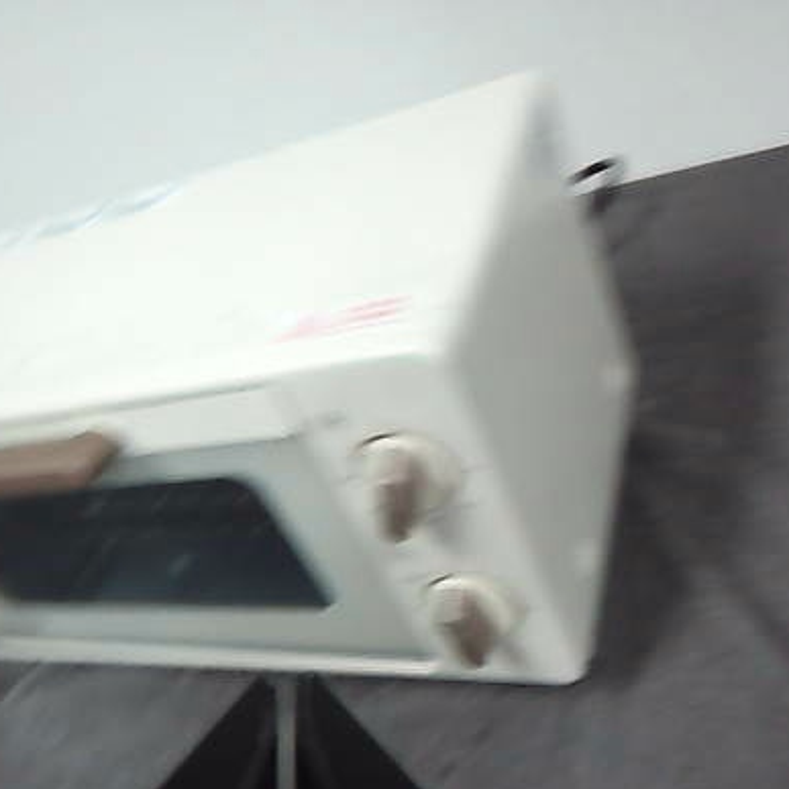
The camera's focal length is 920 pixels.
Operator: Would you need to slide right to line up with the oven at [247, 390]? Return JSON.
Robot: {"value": false}
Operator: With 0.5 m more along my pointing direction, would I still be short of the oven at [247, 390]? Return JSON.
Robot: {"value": false}
